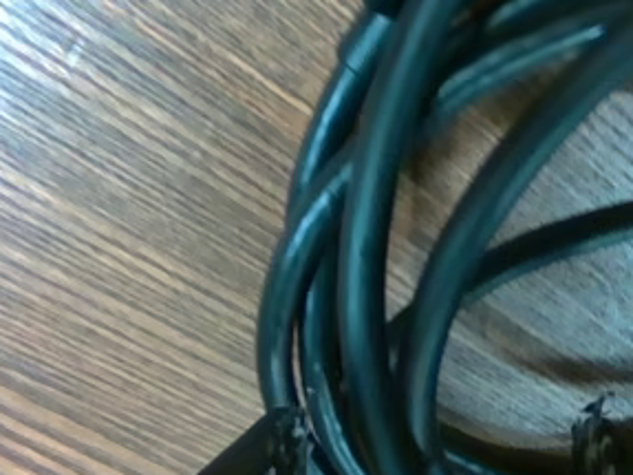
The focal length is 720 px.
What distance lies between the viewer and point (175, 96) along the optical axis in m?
0.11

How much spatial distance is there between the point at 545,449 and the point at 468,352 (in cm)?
3.0

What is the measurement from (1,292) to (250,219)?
4.3cm

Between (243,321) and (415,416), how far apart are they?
0.04m

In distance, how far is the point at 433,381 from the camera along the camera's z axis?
93mm

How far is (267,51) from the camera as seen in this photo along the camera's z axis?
0.10m

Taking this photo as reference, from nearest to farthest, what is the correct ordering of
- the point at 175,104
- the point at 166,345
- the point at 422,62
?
the point at 422,62, the point at 175,104, the point at 166,345

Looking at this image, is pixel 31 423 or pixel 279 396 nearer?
pixel 279 396

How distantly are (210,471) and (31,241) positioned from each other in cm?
5.9

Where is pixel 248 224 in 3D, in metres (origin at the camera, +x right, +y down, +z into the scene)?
(-0.010, -0.002, 0.116)

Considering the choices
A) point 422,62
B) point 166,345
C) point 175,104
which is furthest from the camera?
point 166,345

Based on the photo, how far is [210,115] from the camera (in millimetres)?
107

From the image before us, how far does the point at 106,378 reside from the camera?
0.443 ft

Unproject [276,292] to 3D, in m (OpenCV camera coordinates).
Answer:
(-0.005, 0.008, 0.104)

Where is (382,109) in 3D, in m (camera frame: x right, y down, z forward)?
(0.008, -0.015, 0.081)

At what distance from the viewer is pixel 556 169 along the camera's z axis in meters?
0.11

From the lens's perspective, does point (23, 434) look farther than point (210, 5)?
Yes

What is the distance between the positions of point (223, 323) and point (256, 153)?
0.107 ft

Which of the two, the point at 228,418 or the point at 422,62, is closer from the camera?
the point at 422,62

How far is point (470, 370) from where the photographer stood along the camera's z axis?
5.08 inches

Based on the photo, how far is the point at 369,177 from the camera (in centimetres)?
8.2

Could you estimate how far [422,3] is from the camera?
0.08 meters
